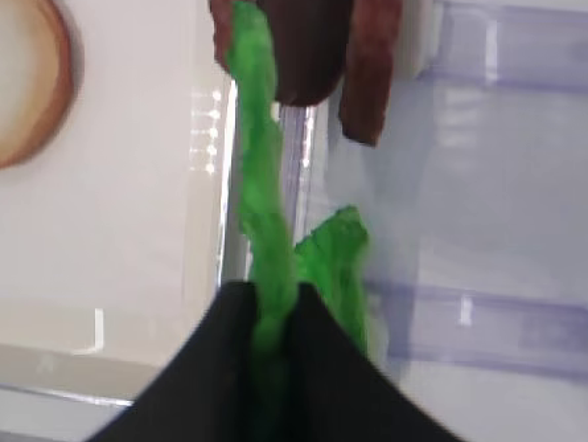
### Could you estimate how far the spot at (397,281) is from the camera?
30.5 cm

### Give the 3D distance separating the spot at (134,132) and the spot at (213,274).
7.7 cm

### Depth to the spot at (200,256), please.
30.8 cm

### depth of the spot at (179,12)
29.0 cm

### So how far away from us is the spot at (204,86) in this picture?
29.4 cm

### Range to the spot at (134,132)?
29.9 cm

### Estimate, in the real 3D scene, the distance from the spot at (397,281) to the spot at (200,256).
9.4 cm

